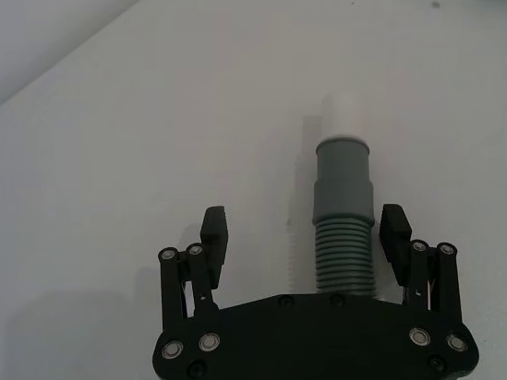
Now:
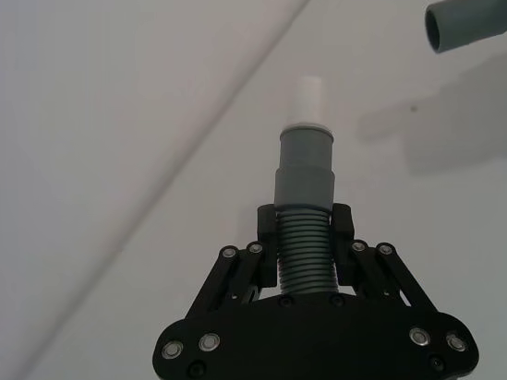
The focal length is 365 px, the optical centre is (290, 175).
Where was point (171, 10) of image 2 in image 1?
out of view
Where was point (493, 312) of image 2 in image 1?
[489, 255]
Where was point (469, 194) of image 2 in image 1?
[491, 116]
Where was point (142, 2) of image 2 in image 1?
out of view
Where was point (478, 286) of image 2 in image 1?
[478, 222]
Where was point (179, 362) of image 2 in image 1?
on the gripper
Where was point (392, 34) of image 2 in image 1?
out of view
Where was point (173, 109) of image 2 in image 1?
out of view
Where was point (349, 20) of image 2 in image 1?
out of view
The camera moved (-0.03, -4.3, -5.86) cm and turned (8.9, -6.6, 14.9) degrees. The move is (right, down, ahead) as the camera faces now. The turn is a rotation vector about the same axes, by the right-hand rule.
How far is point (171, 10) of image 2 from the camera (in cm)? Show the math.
Same point in image 1: out of view, so can't triangulate
Depth ≈ 28.5 cm
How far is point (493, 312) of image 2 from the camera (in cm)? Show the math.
Same point in image 1: (489, 255)
Lens distortion: small
Without the rotation = (489, 255) rotated by (-8.9, 6.6, -14.9) degrees = (580, 258)
Disparity in x = 580 − 493 = 87 px
Pixels from centre = 580 − 290 = 290 px
Depth = (focal length × move right − pixels from centre × move ahead) ÷ disparity = (365 × (-0.03) − 290 × (-5.86)) ÷ 87 = (-10.95 − (-1699.4)) ÷ 87 = 1688.45 ÷ 87 = 19.4 cm
